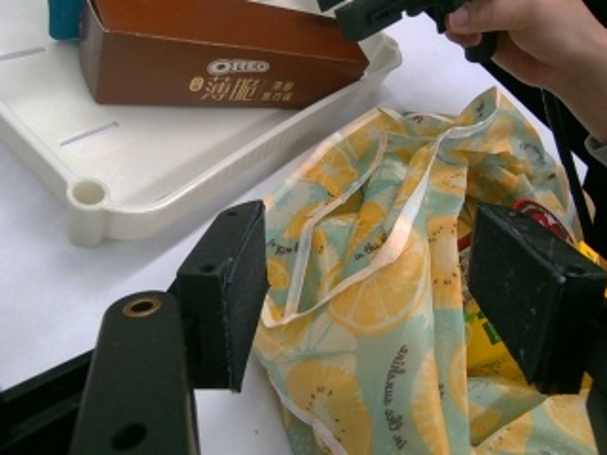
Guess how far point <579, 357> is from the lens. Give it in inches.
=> Approximately 2.9 in.
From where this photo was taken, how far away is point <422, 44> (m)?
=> It's about 0.499 m away.
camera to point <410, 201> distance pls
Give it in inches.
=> 7.3 in, roughly.
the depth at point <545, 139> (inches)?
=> 20.2 in or so.
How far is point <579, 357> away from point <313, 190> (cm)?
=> That's roughly 19.8 cm.
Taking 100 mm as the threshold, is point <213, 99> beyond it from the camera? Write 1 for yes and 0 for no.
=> 1
